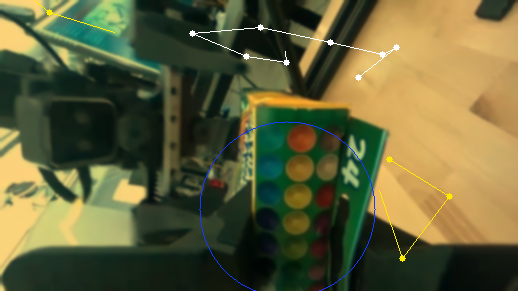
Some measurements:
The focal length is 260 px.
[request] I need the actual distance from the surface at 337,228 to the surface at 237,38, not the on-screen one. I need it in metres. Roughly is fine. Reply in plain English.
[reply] That's roughly 0.93 m.
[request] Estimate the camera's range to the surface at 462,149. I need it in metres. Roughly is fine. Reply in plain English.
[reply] 0.23 m, roughly.
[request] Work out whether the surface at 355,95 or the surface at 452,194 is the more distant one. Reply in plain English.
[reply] My answer is the surface at 355,95.
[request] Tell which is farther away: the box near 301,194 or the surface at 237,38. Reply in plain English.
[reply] The surface at 237,38 is the farther one.
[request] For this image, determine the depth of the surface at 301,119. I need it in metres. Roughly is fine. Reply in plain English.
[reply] Its depth is about 0.07 m.
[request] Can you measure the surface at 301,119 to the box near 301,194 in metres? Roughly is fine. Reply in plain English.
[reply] That's roughly 0.02 m.
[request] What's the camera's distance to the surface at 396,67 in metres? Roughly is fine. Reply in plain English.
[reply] Estimated at 0.33 m.
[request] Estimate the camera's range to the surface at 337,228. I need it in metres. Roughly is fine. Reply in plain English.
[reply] It's 0.08 m away.
